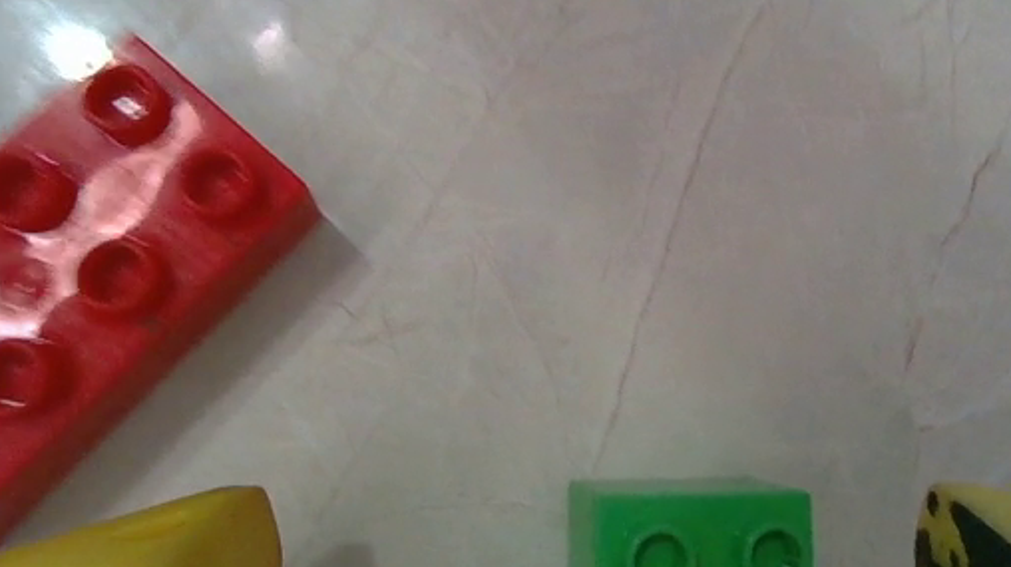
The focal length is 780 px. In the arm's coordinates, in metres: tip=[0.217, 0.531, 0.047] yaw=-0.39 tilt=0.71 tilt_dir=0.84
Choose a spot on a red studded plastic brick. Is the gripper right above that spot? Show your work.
Red studded plastic brick: pixel (128, 213)
Going straight down, the gripper lands at: (565, 510)
Offset right in the picture ~ -0.057 m
Offset up in the picture ~ 0.039 m
Picture right, in the arm's axes = (cos(yaw), sin(yaw)) = (cos(-0.39), sin(-0.39)) = (0.925, -0.380)
Picture up, in the arm's axes = (-sin(yaw), cos(yaw)) = (0.380, 0.925)
Move = offset right * picture right + offset up * picture up = -0.057 * (0.925, -0.380) + 0.039 * (0.380, 0.925) = (-0.038, 0.058) m
Goal = tip + move = (0.217, 0.531) + (-0.038, 0.058) = (0.179, 0.589) m
Length of the move = sqrt((-0.038)**2 + 0.058**2) = 0.069 m
Lined up (within 0.02 m)? 0.069 >= 0.02, so no
